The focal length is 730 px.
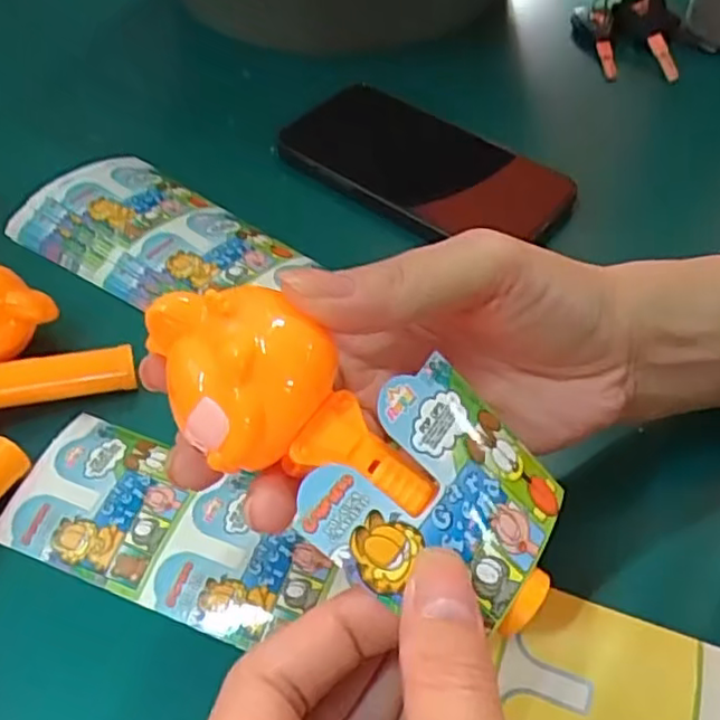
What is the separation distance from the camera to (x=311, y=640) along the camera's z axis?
0.535 feet

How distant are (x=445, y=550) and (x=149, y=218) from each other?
0.873ft

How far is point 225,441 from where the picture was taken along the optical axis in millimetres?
175

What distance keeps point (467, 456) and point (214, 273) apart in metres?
0.203

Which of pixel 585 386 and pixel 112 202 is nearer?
pixel 585 386

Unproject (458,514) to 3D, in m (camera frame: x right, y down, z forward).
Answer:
(0.024, 0.038, 0.177)

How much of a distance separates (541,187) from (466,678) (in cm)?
32.2

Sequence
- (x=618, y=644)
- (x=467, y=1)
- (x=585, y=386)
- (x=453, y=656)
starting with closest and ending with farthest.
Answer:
(x=453, y=656) → (x=585, y=386) → (x=618, y=644) → (x=467, y=1)

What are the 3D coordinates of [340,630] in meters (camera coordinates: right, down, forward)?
(-0.004, 0.061, 0.165)

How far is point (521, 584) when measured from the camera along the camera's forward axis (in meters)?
0.178

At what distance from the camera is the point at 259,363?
170 millimetres

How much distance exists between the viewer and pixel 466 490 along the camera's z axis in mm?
180

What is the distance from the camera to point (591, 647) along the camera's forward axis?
251 millimetres

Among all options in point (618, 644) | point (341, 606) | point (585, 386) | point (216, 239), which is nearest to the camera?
point (341, 606)

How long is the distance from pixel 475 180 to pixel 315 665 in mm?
334

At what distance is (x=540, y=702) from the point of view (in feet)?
0.779

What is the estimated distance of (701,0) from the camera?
52.1 cm

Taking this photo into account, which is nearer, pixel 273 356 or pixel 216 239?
pixel 273 356

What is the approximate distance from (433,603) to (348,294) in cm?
7.4

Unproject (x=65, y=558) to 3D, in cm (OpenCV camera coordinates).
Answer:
(-11.0, 7.4, 27.1)

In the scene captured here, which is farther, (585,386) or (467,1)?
(467,1)

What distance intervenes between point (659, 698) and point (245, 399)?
0.177 meters

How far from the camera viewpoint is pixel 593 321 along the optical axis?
0.213 metres
